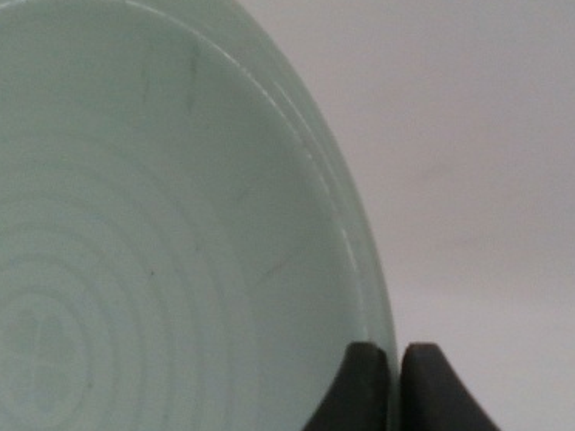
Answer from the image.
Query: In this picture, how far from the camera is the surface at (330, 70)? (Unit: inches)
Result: Somewhere near 11.8 in.
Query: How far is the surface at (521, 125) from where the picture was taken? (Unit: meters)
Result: Maybe 0.270 m.
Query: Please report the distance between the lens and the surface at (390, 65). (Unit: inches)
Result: Around 11.6 in.
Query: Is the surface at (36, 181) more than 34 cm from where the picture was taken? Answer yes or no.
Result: No.
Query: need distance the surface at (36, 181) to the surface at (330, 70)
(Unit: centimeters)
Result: My estimate is 16.4 cm.
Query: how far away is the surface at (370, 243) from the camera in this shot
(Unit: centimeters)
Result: Maybe 27.6 cm.
